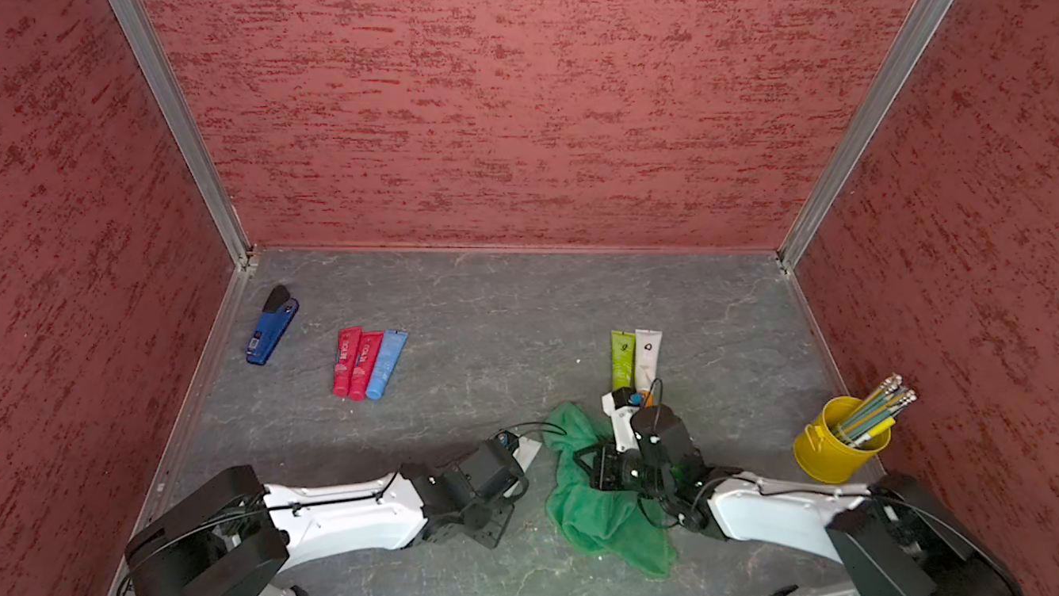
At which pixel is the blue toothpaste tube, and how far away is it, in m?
(391, 348), 1.059 m
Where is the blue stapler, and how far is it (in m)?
(280, 308), 1.121 m
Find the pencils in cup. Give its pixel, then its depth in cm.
(875, 414), 84.0 cm
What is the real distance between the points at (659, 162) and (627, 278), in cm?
24.4
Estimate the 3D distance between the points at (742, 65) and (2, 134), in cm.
103.0
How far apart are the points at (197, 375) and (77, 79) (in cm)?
54.3
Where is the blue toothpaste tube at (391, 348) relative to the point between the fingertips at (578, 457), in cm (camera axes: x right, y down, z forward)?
-32.1, -16.3, 14.6
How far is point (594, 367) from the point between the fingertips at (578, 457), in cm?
19.8
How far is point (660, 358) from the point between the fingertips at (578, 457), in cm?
26.8
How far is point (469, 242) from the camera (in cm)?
125.5
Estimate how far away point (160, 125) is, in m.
0.981
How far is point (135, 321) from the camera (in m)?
0.904
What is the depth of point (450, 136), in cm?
104.4
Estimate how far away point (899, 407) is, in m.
0.830
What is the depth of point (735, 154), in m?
1.074
